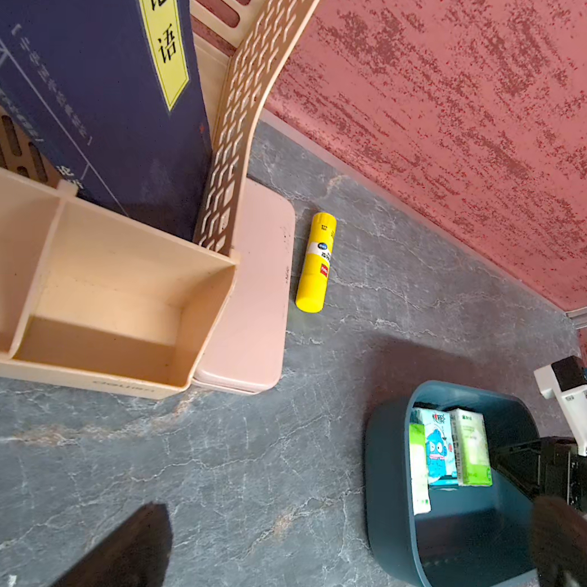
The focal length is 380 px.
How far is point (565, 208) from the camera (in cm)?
57.3
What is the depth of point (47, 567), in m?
0.20
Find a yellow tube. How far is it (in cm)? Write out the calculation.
Position in the image: (323, 226)
Edges: (308, 312), (325, 213)
Size in pixels = √((325 − 308)² + (312 − 213)²) = 100 px
True size ≈ 9.9 cm
Distance = focal length × true size ÷ size in pixels = 380 × 9.9 ÷ 100 = 37.6 cm
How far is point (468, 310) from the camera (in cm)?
56.1
